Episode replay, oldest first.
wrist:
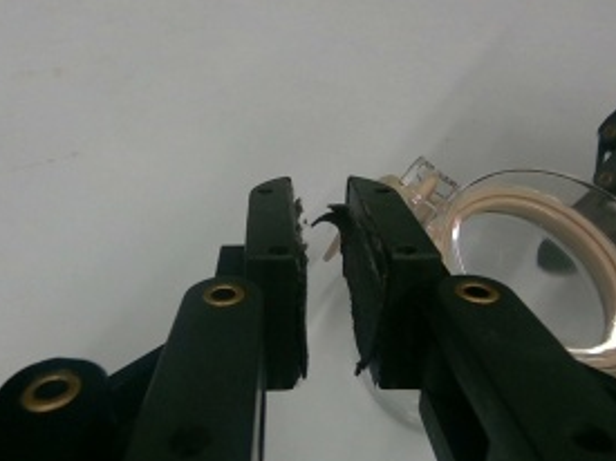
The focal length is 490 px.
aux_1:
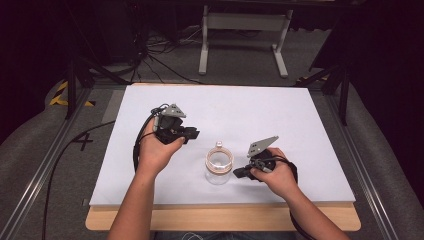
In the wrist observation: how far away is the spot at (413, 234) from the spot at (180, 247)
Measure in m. Approximately 0.190 meters.
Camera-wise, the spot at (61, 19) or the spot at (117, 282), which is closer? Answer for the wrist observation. It's the spot at (117, 282).
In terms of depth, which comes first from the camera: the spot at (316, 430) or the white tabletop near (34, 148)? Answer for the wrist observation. That would be the spot at (316, 430).
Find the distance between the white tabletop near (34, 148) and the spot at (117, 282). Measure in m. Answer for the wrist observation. Roughly 0.102 meters.
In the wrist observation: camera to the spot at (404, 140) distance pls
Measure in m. Maybe 0.331 meters.
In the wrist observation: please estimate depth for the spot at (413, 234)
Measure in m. Maybe 0.090 meters.
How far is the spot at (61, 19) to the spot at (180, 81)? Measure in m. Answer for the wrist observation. That's roughly 0.103 meters.
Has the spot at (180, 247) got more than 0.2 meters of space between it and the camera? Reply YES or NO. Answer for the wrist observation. YES
